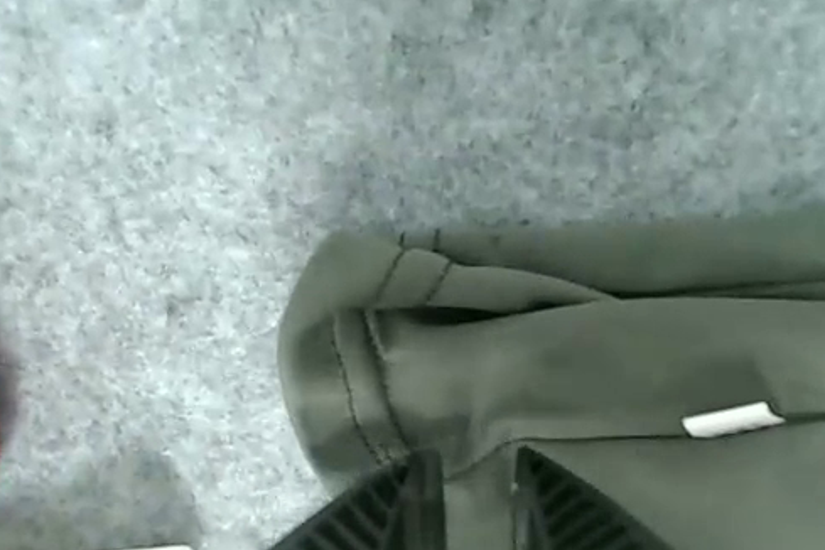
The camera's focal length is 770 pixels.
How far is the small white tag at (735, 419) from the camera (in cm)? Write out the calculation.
Actual size ≈ 1.6 cm
Edge pixels: (685, 430), (771, 412)
Apparent size = √((771 - 685)² + (430 - 412)²) = 88 px
Depth = focal length × actual size / apparent size = 770 × 1.6 / 88 = 14.0 cm
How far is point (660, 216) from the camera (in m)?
0.157
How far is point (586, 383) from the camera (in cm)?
14.3
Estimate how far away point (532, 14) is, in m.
0.147
